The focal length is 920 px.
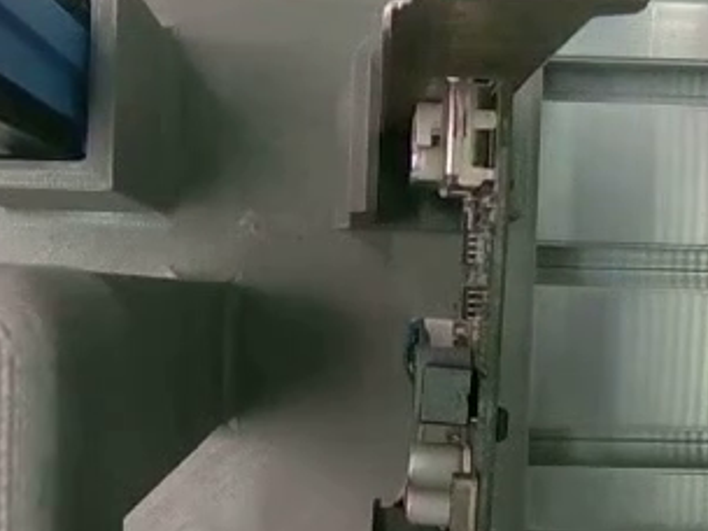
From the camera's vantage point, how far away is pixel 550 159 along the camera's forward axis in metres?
0.201

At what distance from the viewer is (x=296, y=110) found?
195 millimetres

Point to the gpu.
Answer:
(452, 343)

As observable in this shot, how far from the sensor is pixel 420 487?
0.124m

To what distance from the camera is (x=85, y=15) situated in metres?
0.160

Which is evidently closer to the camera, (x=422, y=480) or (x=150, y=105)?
(x=422, y=480)

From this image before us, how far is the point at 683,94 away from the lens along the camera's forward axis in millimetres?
201

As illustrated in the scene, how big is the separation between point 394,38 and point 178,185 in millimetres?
110

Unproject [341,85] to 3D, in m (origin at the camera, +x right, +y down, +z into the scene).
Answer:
(-0.003, -0.038, 0.195)

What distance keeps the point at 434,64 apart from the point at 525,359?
0.104m

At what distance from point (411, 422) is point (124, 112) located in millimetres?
85

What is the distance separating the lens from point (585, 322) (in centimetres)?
20.0

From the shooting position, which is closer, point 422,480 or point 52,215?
point 422,480

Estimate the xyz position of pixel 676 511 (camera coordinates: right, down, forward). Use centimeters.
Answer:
(7.2, 5.4, 19.9)

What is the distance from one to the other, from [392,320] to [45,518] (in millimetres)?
142

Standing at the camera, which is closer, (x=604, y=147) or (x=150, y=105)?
(x=150, y=105)

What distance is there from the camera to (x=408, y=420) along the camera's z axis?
19.4 cm

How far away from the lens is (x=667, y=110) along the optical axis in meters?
0.201
